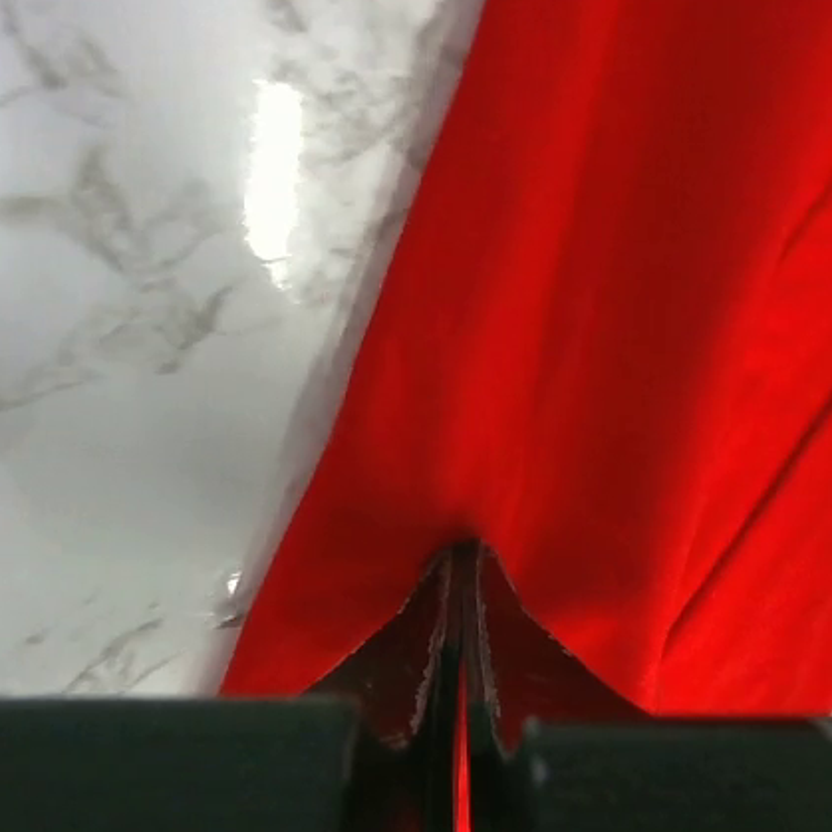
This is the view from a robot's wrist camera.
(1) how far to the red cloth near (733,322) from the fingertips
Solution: Roughly 6.7 cm
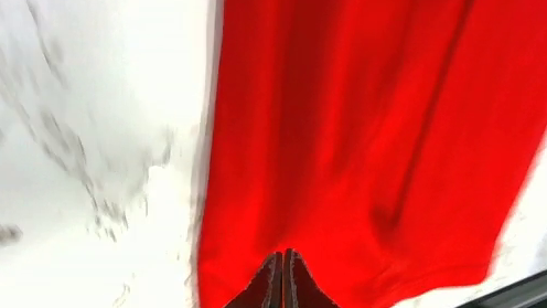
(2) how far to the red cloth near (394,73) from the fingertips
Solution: Roughly 10.3 cm
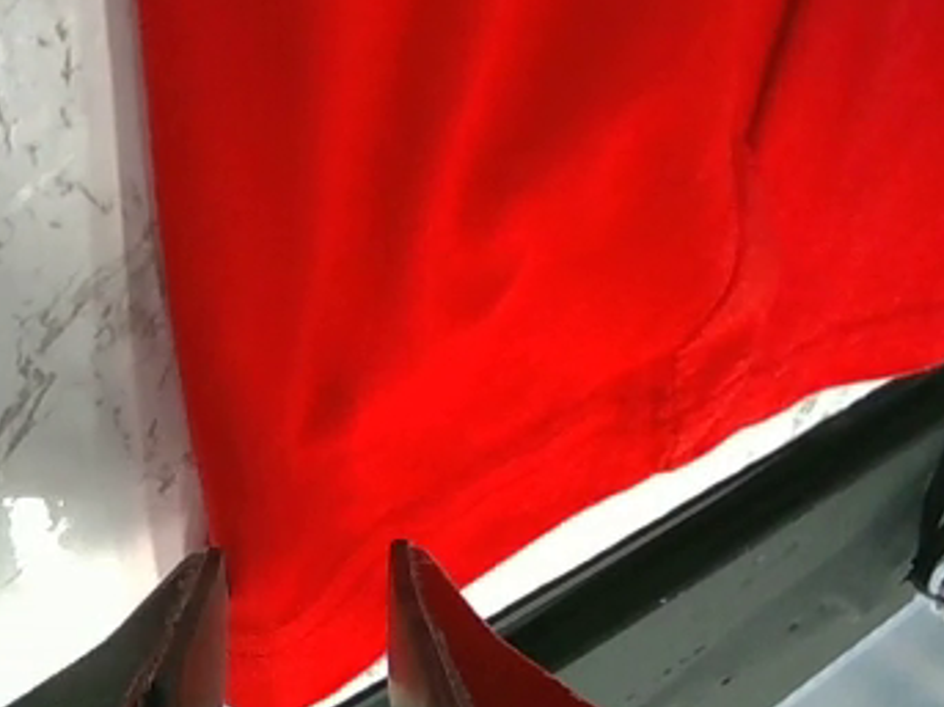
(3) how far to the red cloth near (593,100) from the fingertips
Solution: Roughly 8.2 cm
